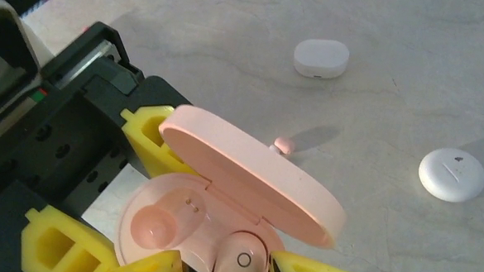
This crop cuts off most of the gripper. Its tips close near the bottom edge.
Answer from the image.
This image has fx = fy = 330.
Estimate the straight-line distance from the gripper tips to the earbud seen at 241,263. Answer in mm. A rough figure will do. 6 mm.
